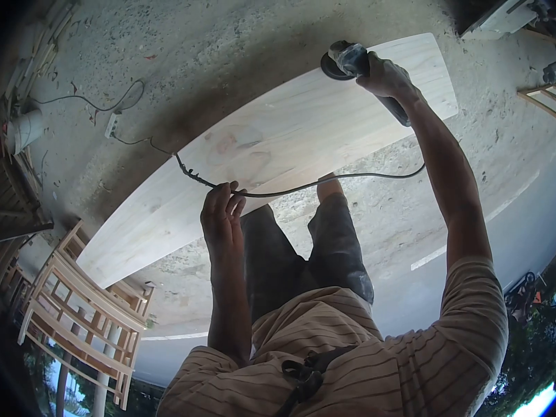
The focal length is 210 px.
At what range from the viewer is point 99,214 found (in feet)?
4.223

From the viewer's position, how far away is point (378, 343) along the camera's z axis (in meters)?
0.199

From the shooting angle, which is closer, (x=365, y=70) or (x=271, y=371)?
(x=271, y=371)

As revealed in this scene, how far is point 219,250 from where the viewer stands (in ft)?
1.163

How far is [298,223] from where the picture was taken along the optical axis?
136.1 centimetres

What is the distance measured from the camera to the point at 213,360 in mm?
279

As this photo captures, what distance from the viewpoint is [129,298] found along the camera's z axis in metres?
1.956

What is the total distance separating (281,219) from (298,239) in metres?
0.222

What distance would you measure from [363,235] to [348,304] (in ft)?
3.558

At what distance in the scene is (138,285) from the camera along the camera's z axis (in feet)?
5.854

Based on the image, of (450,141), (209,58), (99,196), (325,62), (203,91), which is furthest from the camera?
(99,196)

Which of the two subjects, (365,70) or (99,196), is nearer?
(365,70)

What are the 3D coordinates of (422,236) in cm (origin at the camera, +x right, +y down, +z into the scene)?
(118.0, 23.8, 144.7)

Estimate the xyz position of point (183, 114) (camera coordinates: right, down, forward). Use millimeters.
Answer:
(-485, -473, 928)

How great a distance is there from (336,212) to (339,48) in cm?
47.6

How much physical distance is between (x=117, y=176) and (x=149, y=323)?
244.5cm

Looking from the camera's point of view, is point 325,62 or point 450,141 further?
point 325,62

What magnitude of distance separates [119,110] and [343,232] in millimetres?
1295

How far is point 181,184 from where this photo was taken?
0.670 meters

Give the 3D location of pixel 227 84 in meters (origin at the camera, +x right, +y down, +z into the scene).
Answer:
(-0.246, -0.581, 0.863)

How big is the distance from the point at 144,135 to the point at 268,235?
0.908 metres

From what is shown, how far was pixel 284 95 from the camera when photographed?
52.9 centimetres

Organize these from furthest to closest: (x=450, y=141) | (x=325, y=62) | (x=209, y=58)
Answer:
(x=209, y=58), (x=325, y=62), (x=450, y=141)
